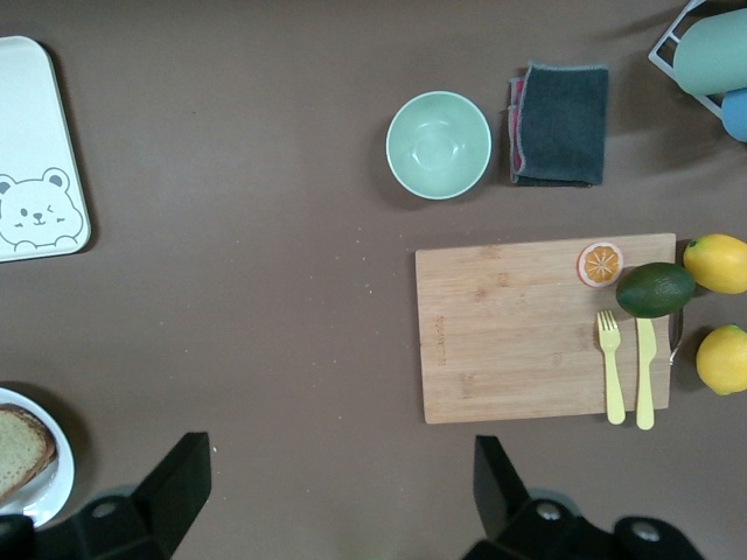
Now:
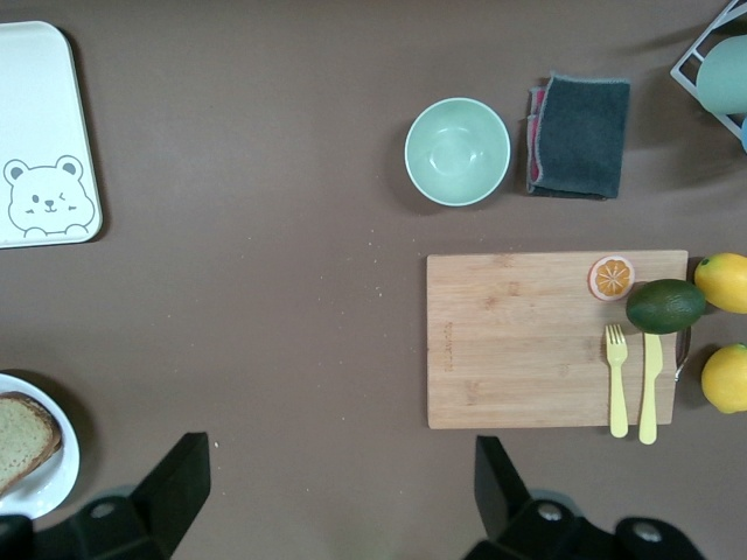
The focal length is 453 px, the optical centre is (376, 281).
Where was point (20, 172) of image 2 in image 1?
[7, 186]
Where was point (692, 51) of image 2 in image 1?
[669, 34]
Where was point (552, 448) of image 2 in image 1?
[551, 438]
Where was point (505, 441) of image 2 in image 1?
[503, 438]
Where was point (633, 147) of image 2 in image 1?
[614, 133]
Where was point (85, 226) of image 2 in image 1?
[74, 238]
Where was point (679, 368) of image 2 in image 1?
[673, 351]
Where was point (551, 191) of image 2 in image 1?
[535, 181]
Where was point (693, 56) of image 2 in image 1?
[670, 39]
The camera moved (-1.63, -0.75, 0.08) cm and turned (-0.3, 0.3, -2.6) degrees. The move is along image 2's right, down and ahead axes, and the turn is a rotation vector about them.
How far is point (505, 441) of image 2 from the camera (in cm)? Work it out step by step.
In image 1: (503, 438)
Lens distortion: small
With the camera's turn undone = (503, 438) rotated by (0.3, -0.3, 2.6) degrees = (493, 441)
Disparity in x = 493 - 505 = -12 px
Pixels from centre = 493 - 376 = 117 px
Depth = (focal length * move right - pixels from centre * move ahead) / disparity = (453 * (-1.63) - 117 * 0.08) / (-12) = (-738.39 - 9.36) / (-12) = -747.75 / (-12) = 62.3 cm
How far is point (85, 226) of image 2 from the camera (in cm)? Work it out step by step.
In image 1: (74, 238)
Lens distortion: small
With the camera's turn undone = (74, 238) rotated by (0.3, -0.3, 2.6) degrees = (73, 222)
Disparity in x = 73 - 85 = -12 px
Pixels from centre = 73 - 376 = -303 px
Depth = (focal length * move right - pixels from centre * move ahead) / disparity = (453 * (-1.63) - (-303) * 0.08) / (-12) = (-738.39 - (-24.24)) / (-12) = -714.15 / (-12) = 59.5 cm
